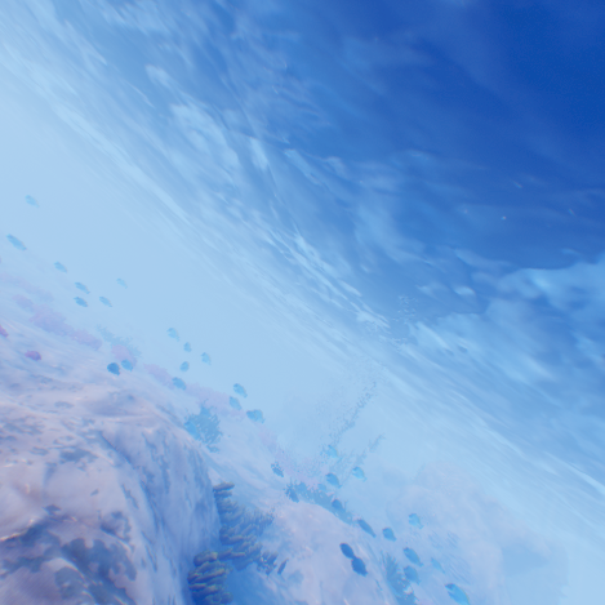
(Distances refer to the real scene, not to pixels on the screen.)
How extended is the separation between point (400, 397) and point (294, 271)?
21447 mm

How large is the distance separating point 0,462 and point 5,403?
2.69 metres

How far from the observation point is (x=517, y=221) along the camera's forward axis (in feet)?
36.5

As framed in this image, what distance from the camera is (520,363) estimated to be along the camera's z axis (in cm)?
1800

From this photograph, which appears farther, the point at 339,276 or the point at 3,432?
the point at 339,276

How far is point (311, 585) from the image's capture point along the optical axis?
12.3 m

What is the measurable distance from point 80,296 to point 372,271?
3685 centimetres

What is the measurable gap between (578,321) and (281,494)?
13436 mm

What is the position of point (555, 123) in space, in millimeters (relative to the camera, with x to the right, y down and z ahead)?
(4799, -3412, 8295)

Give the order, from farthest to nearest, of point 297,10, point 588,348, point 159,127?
point 159,127 > point 588,348 > point 297,10

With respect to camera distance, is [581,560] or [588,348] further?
[581,560]

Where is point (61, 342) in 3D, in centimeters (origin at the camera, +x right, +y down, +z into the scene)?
(-1176, 196, 1935)

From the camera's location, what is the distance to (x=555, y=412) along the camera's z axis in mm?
19954

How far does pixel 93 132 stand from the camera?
34091 mm

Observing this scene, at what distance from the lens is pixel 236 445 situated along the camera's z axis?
24166mm

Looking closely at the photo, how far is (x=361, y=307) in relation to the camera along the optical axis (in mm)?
26067

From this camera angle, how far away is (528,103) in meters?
8.32

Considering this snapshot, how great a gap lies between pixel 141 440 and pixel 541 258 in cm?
1118

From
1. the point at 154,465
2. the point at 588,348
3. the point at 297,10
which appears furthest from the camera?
the point at 588,348

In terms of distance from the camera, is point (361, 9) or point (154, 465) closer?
point (154, 465)

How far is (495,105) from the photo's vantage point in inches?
345

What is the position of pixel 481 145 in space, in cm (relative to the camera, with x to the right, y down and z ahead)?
(407, -359, 982)

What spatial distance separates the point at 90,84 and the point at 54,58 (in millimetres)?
3051
